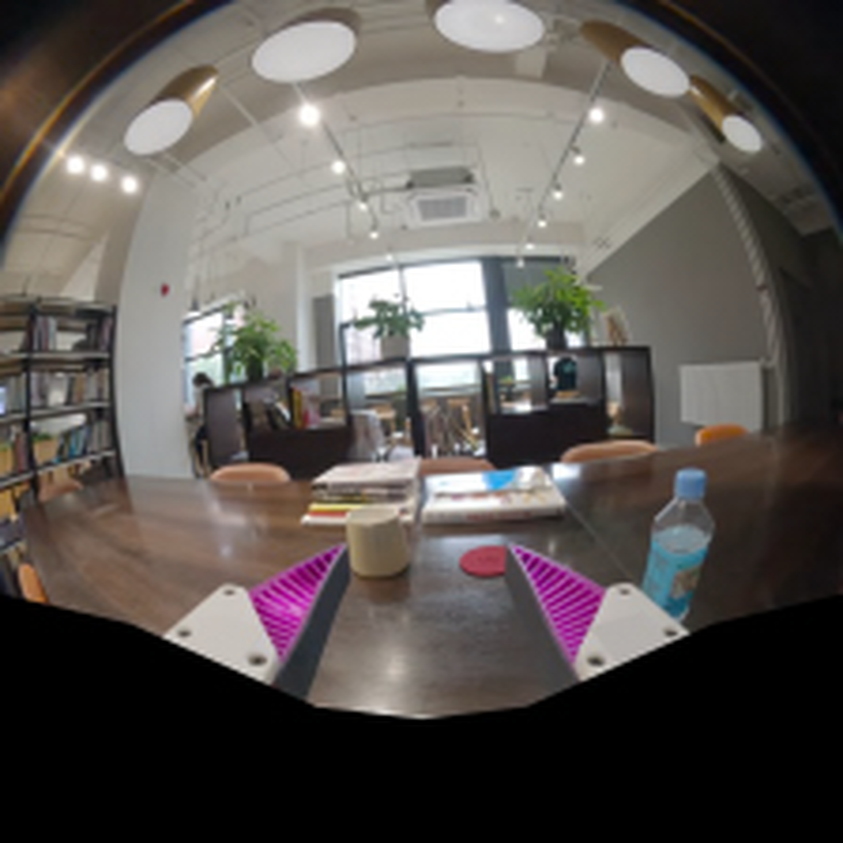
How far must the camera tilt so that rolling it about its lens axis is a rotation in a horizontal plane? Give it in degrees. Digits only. 85
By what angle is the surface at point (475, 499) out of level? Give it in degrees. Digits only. 5
